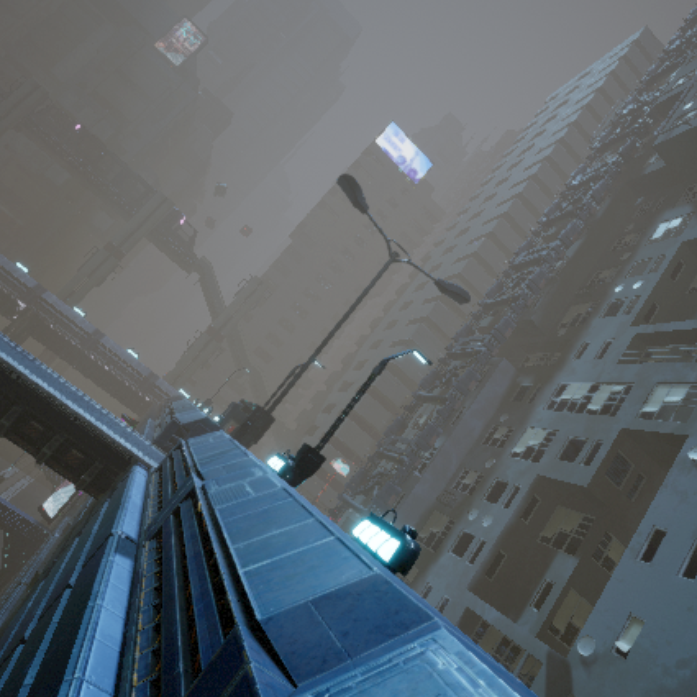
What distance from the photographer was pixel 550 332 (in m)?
31.6

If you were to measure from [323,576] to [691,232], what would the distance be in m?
30.8

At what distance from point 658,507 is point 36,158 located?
2930 inches

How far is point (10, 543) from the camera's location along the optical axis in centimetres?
2582

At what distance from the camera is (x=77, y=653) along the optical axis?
15.5 ft

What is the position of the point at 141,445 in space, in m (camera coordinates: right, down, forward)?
(-6.85, 3.25, 17.53)

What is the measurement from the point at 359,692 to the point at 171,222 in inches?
2574

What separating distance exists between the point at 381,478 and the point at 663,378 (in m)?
15.3

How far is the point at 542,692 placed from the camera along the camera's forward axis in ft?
53.8

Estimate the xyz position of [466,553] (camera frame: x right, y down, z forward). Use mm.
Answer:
(5450, 9427, 23720)

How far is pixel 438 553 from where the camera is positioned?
995 inches

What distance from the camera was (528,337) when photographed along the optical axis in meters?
33.2

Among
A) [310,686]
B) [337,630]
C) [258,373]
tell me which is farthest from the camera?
[258,373]

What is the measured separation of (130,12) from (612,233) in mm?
75363

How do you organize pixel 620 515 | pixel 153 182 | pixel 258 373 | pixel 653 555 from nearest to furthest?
pixel 653 555, pixel 620 515, pixel 258 373, pixel 153 182

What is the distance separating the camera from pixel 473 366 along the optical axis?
99.6 feet

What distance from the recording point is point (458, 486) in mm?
28181

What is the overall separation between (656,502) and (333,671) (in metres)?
18.7

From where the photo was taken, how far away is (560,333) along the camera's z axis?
30519 millimetres

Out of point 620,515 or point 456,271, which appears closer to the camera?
point 620,515

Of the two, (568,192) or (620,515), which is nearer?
(620,515)

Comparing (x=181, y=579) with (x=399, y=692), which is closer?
(x=399, y=692)

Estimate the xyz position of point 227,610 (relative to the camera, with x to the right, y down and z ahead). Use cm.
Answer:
(-91, 200, 395)
